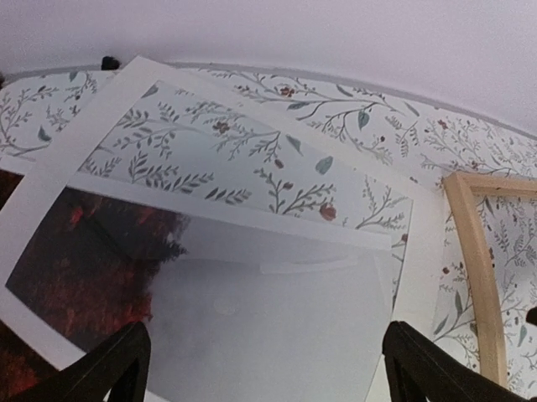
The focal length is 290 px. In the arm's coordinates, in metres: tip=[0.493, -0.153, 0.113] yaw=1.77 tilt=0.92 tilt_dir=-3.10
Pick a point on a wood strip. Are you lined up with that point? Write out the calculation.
Wood strip: at (491, 338)
Going straight down, the gripper lands at: (235, 334)
Error right in the image ≈ 0.254 m
Error up in the image ≈ -0.034 m
Image right, in the arm's axes = (cos(yaw), sin(yaw)) = (cos(1.77), sin(1.77)) = (-0.198, 0.980)
Image up, in the arm's axes = (-sin(yaw), cos(yaw)) = (-0.980, -0.198)
Move = error right × image right + error up × image up = 0.254 × (-0.198, 0.980) + (-0.034) × (-0.980, -0.198) = (-0.017, 0.256) m
Goal = tip + move = (0.493, -0.153) + (-0.017, 0.256) = (0.476, 0.103) m
Distance to move = √((-0.017)² + 0.256²) = 0.257 m
Lined up (within 0.02 m)? 0.257 ≥ 0.02, so no
